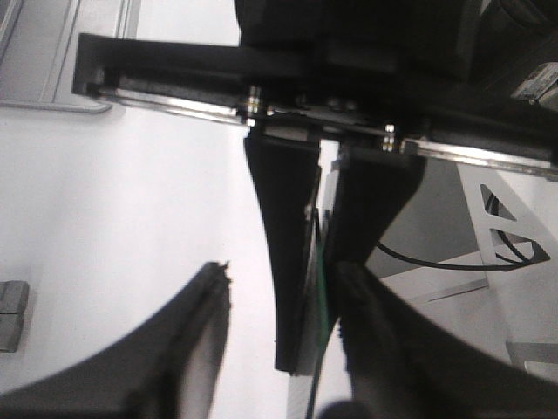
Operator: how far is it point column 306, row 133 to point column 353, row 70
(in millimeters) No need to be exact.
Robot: 23 millimetres
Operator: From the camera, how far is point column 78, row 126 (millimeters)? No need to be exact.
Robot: 324 millimetres
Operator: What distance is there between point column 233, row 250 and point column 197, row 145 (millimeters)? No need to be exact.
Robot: 93 millimetres
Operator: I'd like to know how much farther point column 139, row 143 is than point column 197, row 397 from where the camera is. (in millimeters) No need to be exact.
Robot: 237 millimetres
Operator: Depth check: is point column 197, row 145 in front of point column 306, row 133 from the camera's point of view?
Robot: no
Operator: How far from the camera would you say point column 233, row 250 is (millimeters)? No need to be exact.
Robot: 298 millimetres
